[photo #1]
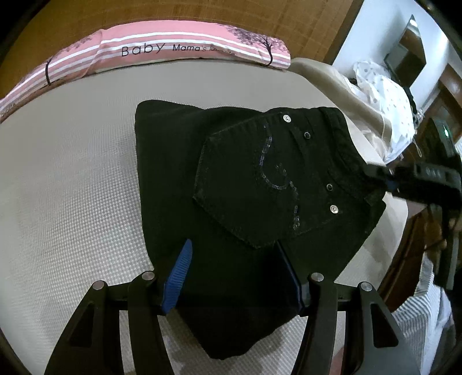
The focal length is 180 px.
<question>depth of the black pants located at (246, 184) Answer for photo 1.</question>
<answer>approximately 14.6 cm</answer>
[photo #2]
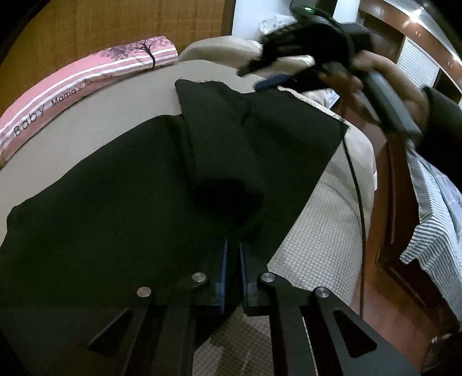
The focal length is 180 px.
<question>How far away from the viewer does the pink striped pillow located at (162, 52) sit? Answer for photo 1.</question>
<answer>approximately 27.2 cm</answer>
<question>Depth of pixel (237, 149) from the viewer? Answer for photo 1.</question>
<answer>approximately 15.3 cm</answer>
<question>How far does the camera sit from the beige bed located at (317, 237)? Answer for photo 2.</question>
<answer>approximately 14.6 cm</answer>
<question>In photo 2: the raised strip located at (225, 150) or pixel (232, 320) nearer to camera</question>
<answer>pixel (232, 320)</answer>
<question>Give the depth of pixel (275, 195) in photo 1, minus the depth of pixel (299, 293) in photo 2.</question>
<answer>8.5 cm</answer>
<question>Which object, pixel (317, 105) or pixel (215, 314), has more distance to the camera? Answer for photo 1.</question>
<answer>pixel (317, 105)</answer>
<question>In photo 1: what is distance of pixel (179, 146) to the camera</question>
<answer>approximately 13.9 cm</answer>
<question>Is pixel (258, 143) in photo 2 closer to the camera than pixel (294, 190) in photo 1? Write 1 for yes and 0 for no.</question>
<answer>0</answer>
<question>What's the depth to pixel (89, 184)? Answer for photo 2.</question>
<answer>approximately 12.9 cm</answer>
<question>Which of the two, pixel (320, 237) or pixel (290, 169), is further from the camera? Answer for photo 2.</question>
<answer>pixel (290, 169)</answer>
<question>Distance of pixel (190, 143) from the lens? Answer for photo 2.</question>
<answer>approximately 16.5 cm</answer>
